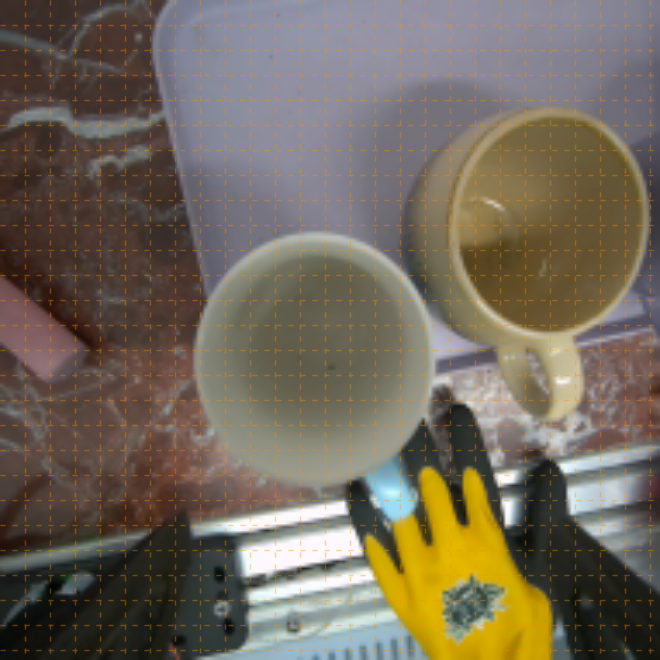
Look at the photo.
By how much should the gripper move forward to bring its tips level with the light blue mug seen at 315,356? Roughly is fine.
14 centimeters

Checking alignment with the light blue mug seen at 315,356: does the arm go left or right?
Left

